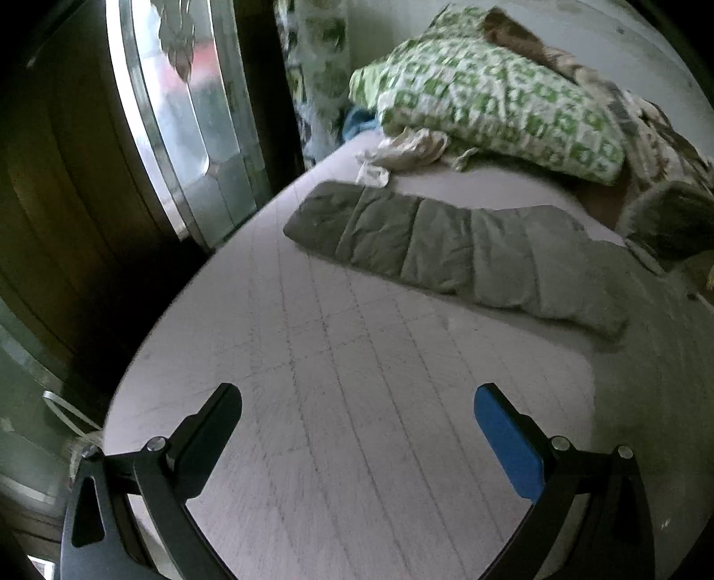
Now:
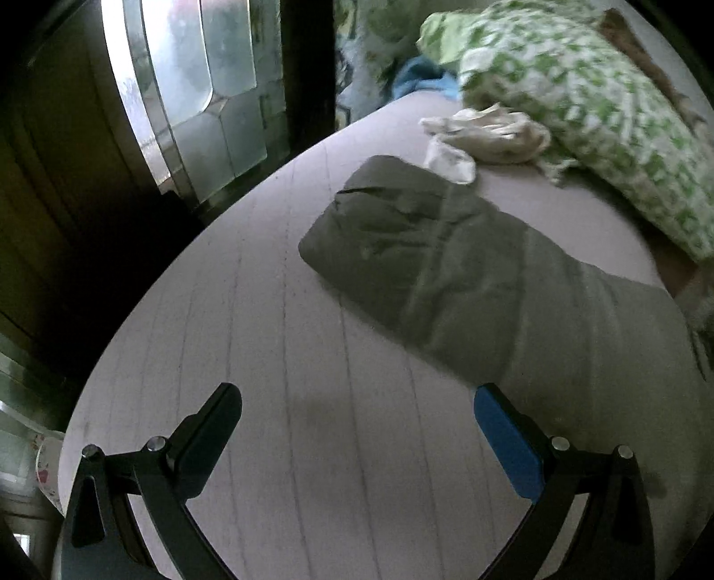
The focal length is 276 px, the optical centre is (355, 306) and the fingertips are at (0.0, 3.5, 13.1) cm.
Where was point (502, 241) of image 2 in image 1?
[399, 207]
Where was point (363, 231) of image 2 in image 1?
[313, 215]
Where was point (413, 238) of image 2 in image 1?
[342, 214]
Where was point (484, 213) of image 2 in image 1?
[386, 196]
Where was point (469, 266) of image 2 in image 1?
[373, 221]
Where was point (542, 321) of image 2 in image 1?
[427, 238]
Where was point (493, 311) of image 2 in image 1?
[389, 237]
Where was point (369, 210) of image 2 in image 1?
[316, 206]
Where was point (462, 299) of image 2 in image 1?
[368, 235]
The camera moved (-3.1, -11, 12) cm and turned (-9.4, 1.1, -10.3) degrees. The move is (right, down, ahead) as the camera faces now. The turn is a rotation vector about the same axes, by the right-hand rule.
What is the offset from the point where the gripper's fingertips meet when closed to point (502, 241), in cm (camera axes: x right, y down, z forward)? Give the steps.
Match in image 1: (399, 207)
Lens distortion: too large to triangulate
Depth by eye ≈ 16.2 cm
Right of the camera ≈ 9.9 cm
Down from the camera ≈ -4.4 cm
From the fingertips = (right, down, depth) - fingertips = (9.9, -4.4, 16.2) - (0.0, 3.5, 13.1) = (9.9, -7.9, 3.1) cm
Between the fingers? no
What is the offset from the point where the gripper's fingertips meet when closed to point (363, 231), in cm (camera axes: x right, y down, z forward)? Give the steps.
Match in image 1: (313, 215)
Lens distortion: too large to triangulate
Depth by eye ≈ 14.4 cm
Right of the camera = (x - centre x) × depth / focal length = (363 - 355) × 14.4 / 276 = 0.4 cm
Down from the camera = (y - centre y) × depth / focal length = (231 - 306) × 14.4 / 276 = -3.9 cm
From the fingertips = (right, down, depth) - fingertips = (0.4, -3.9, 14.4) - (0.0, 3.5, 13.1) = (0.4, -7.4, 1.3) cm
Between the fingers? no
